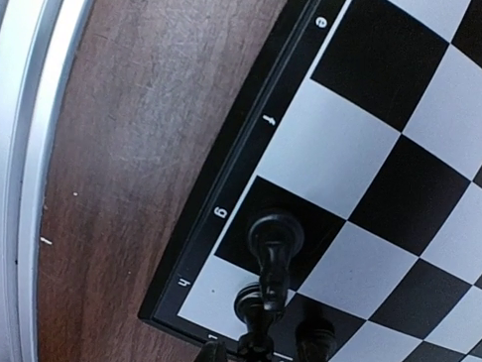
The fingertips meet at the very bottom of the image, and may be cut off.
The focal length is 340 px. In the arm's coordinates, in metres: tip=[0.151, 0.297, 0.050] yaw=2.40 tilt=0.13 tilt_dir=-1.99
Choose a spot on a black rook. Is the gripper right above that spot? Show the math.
Black rook: pixel (254, 326)
Where the gripper would land: (259, 360)
Gap right in the image: about -0.002 m
Gap up in the image: about 0.009 m
Image right, in the arm's axes = (cos(yaw), sin(yaw)) = (cos(2.40), sin(2.40)) = (-0.737, 0.675)
Image up, in the arm's axes = (-sin(yaw), cos(yaw)) = (-0.675, -0.737)
Move = gap right * image right + gap up * image up = -0.002 * (-0.737, 0.675) + 0.009 * (-0.675, -0.737) = (-0.005, -0.008) m
Target = tip + move = (0.151, 0.297) + (-0.005, -0.008) = (0.146, 0.289) m
Length of the move = sqrt((-0.005)^2 + (-0.008)^2) = 0.009 m
Lined up (within 0.02 m)? 0.009 < 0.02, so yes
